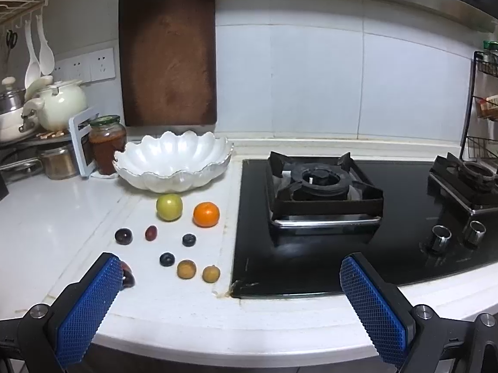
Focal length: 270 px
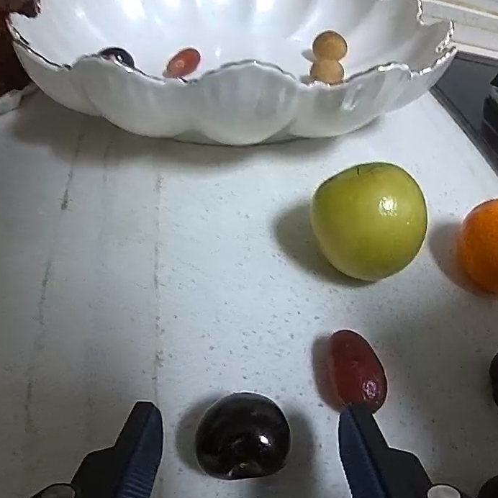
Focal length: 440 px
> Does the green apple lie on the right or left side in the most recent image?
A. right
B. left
A
